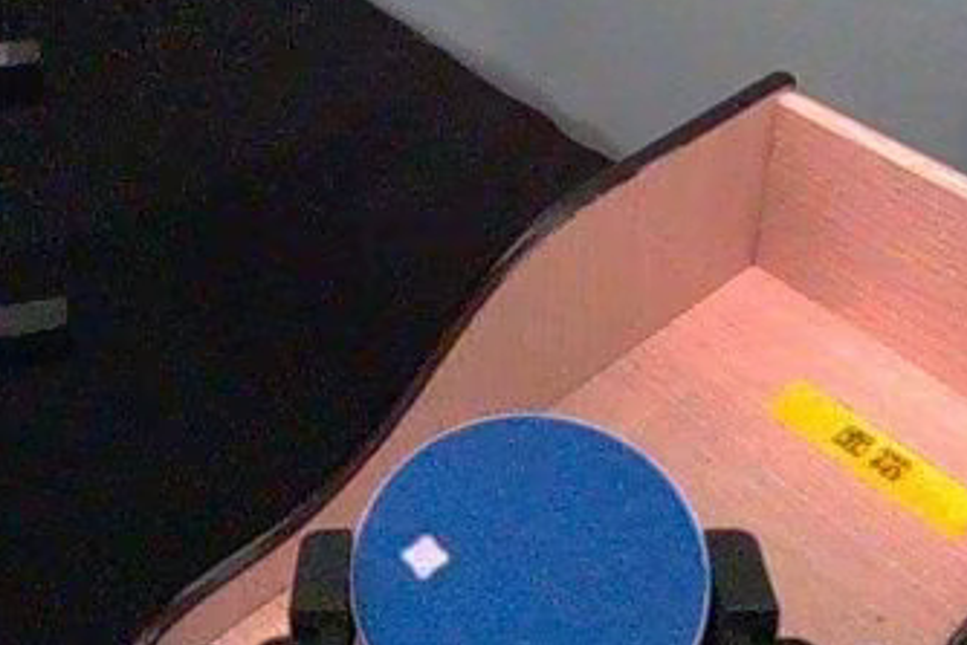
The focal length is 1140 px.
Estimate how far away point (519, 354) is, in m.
0.248
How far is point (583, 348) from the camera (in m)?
0.264
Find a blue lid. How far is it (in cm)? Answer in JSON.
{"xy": [531, 579], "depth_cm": 14.8}
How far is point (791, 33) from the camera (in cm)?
37.5
